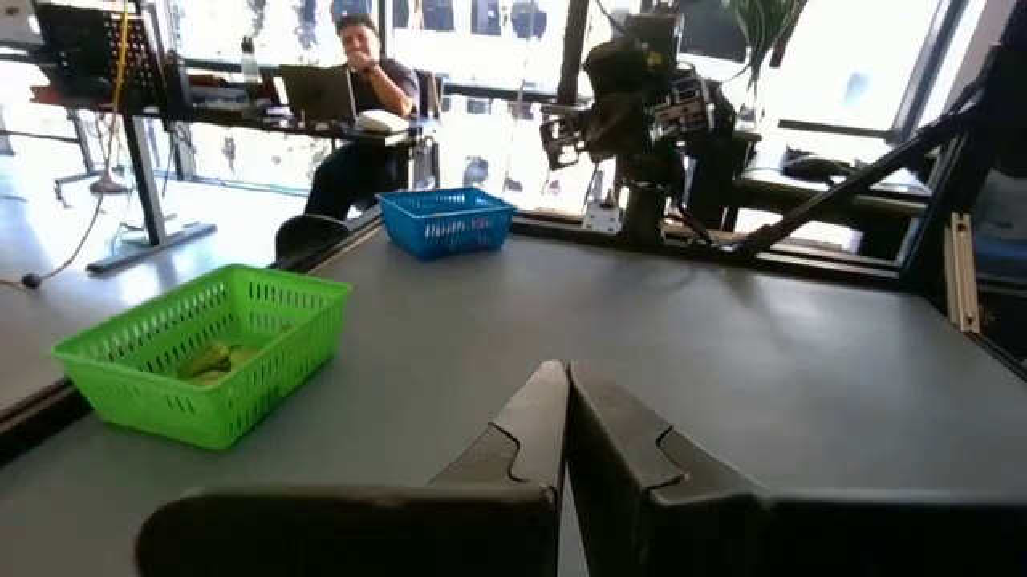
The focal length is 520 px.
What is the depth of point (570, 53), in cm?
110.9
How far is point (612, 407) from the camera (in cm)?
8.1
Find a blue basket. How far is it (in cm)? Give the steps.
Position in the image: (443, 223)
Edge pixels: (386, 227), (511, 219)
Span in the image = sqrt((511 - 386)^2 + (227 - 219)^2) = 125 px
Actual span: about 15.9 cm
Depth = focal length * actual span / span in the image = 520 * 15.9 / 125 = 66.1 cm
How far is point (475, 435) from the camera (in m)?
0.349
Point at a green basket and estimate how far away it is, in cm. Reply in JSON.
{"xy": [265, 310], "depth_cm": 42.7}
